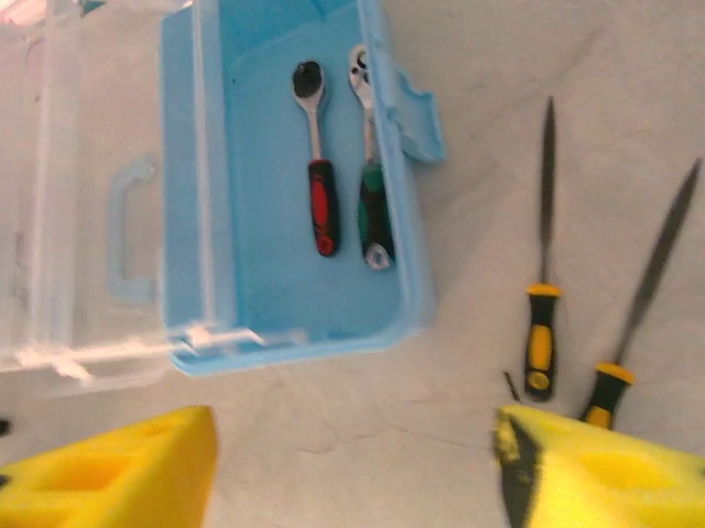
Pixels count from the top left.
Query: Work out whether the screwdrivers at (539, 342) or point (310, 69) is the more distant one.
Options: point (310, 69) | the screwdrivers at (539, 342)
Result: point (310, 69)
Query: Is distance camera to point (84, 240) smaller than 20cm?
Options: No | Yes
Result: No
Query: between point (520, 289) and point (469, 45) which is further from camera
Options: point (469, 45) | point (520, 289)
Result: point (469, 45)
